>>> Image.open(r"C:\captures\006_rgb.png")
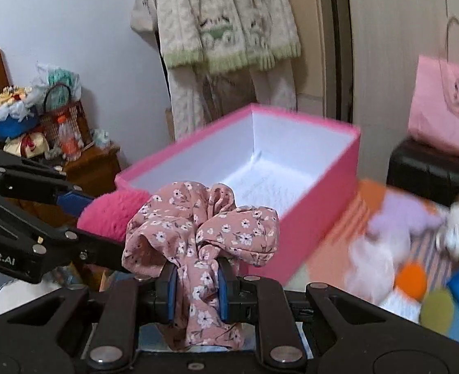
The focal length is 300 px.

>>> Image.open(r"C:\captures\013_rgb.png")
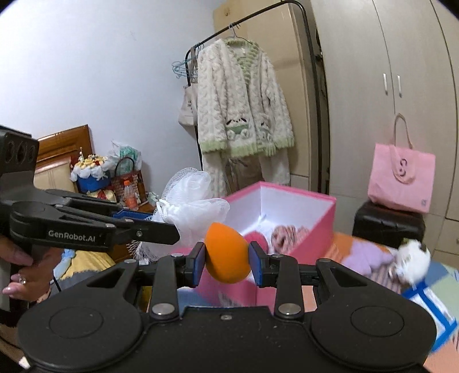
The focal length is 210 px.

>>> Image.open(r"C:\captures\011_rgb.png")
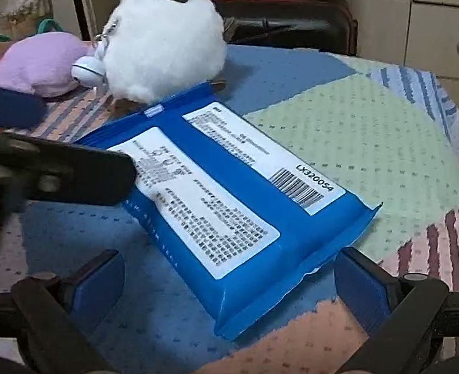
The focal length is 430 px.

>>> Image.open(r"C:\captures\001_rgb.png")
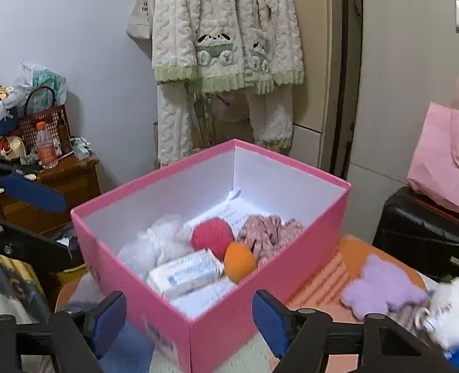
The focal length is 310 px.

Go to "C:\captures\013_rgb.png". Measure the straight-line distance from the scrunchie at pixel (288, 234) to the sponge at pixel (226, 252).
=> 32.9 cm
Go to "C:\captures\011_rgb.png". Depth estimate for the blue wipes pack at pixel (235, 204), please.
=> 16.9 cm
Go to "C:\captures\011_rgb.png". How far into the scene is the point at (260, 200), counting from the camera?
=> 16.9 cm
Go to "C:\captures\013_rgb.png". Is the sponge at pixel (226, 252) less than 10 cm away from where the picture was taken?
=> no
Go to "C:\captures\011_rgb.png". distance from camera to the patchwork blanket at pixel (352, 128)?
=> 23.8 cm
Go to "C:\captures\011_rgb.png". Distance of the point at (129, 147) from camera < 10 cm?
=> no
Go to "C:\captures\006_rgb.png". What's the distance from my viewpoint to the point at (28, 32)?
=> 101.0 cm
